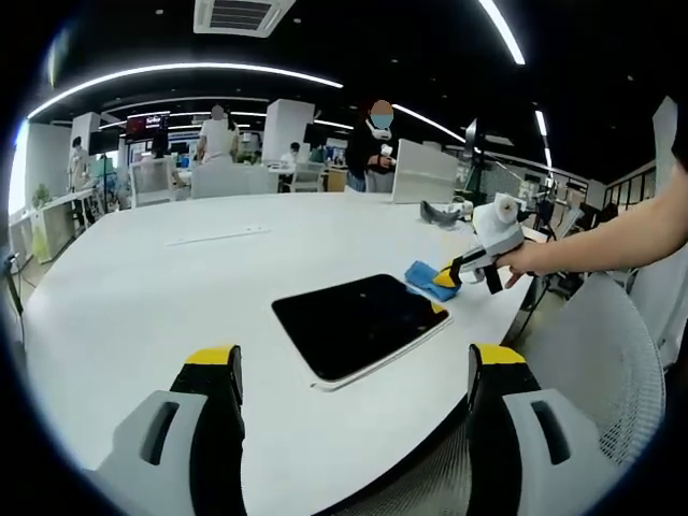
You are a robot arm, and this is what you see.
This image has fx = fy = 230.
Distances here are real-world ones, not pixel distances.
Any idea how far the point at [306, 80] is from the point at [324, 201]? Tell me briefly.
=> roughly 459 centimeters
How far from the camera would you say the point at [426, 337] is? Tell me briefly.
=> Estimated at 28 centimeters.
Determine the distance from the point at [426, 337] to the point at [452, 241]. Tell me briefly.
=> Looks like 52 centimeters.
Let me know the depth of the point at [452, 241]. Tell me briefly.
=> Maybe 72 centimeters.
distance camera the point at [357, 199]
Tell me briefly.
=> 124 centimeters.
How far back from the lens is the point at [324, 201]? Tell me briefly.
=> Depth: 107 centimeters.
Please estimate how far the point at [412, 209] lies from the point at [478, 389]. Tell me briefly.
=> About 116 centimeters.
